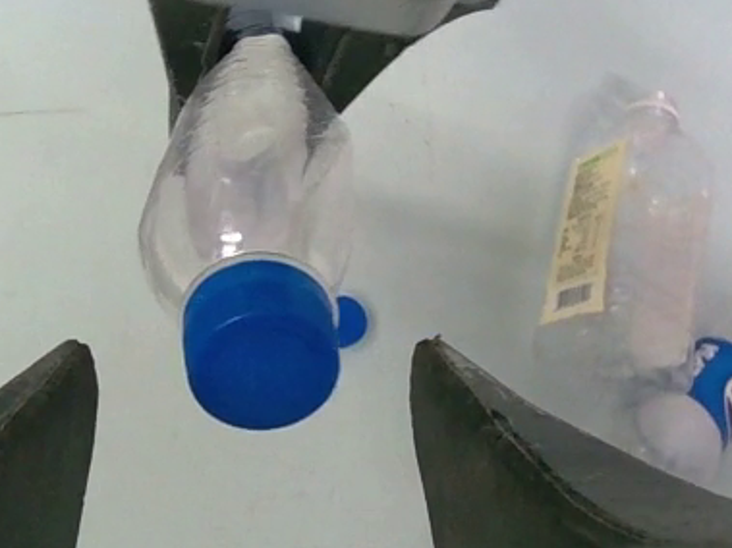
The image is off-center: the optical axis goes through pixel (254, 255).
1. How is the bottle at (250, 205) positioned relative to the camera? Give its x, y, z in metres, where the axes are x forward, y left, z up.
0.176, 0.001, 0.011
